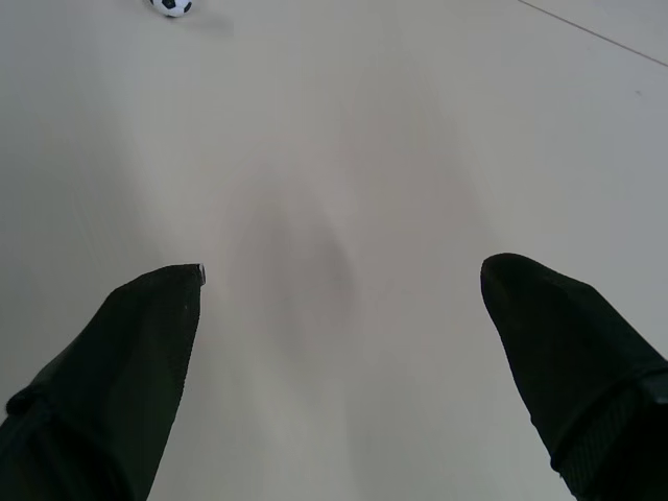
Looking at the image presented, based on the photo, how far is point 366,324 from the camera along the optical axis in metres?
0.156

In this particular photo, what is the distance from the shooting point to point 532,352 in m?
0.078

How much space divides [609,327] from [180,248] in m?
0.133

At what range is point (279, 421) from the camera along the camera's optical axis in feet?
0.434

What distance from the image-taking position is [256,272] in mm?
157

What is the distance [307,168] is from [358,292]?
6.1cm

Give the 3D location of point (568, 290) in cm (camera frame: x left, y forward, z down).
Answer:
(-4.2, 7.2, 0.7)

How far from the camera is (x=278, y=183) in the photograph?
17.8 centimetres

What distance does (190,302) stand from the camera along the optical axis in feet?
0.303

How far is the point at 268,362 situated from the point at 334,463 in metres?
0.039

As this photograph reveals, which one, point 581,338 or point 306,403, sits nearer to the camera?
point 581,338

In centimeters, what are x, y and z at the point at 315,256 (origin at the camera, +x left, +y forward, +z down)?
(0.5, 16.6, 0.2)

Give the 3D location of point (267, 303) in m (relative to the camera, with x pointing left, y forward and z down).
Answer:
(0.023, 0.153, 0.020)

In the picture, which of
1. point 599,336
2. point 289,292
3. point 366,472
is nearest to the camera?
point 599,336

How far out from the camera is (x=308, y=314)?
15.5 cm

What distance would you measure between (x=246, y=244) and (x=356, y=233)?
0.151 ft

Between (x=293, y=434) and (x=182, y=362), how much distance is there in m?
0.061

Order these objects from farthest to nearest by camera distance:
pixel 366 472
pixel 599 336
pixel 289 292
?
pixel 289 292 → pixel 366 472 → pixel 599 336

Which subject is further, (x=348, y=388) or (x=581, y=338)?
(x=348, y=388)

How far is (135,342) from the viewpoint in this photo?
0.065 meters

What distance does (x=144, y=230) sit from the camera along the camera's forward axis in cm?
15.0

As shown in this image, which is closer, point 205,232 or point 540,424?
point 540,424
